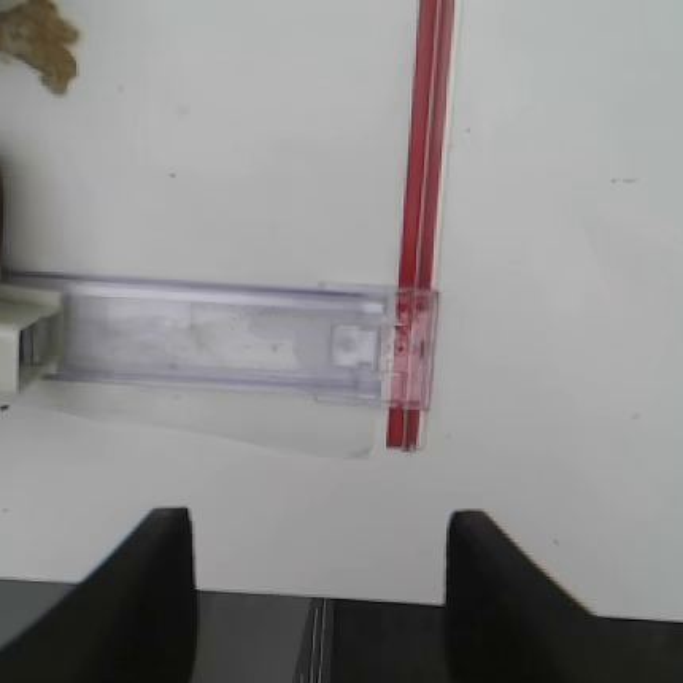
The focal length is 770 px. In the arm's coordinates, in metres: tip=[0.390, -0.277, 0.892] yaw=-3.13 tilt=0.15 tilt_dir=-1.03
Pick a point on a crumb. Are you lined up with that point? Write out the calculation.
Crumb: pixel (29, 32)
Spot straight below the gripper: (348, 358)
Offset right in the picture ≈ -0.092 m
Offset up in the picture ≈ 0.095 m
Picture right, in the arm's axes = (cos(yaw), sin(yaw)) = (cos(-3.13), sin(-3.13)) = (-1.000, -0.012)
Picture up, in the arm's axes = (-sin(yaw), cos(yaw)) = (0.012, -1.000)
Move = offset right × picture right + offset up × picture up = -0.092 × (-1.000, -0.012) + 0.095 × (0.012, -1.000) = (0.093, -0.094) m
New position = tip + move = (0.390, -0.277) + (0.093, -0.094) = (0.483, -0.371) m
Distance to move = √(0.093² + (-0.094)²) = 0.132 m
Lined up (within 0.02 m)? 0.132 ≥ 0.02, so no
